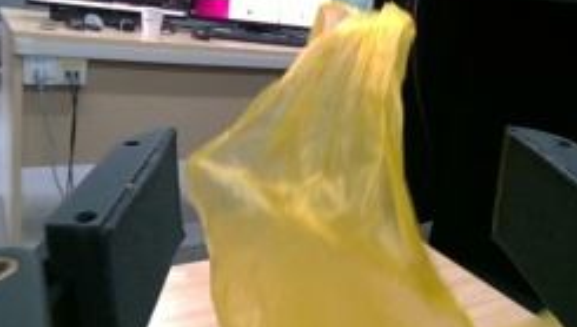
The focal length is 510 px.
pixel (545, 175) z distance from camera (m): 0.09
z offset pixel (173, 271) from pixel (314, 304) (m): 0.43
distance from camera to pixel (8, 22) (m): 1.54
